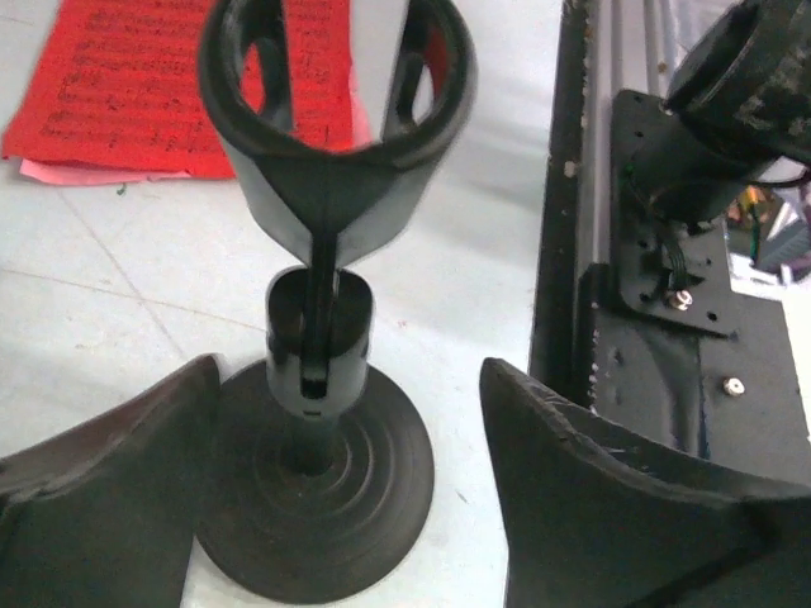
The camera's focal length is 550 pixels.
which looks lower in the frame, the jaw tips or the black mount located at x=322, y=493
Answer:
the black mount located at x=322, y=493
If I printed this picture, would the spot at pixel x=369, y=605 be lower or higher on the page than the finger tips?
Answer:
lower
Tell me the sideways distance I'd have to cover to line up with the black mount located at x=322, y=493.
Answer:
13 mm left
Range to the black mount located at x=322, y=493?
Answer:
232 mm
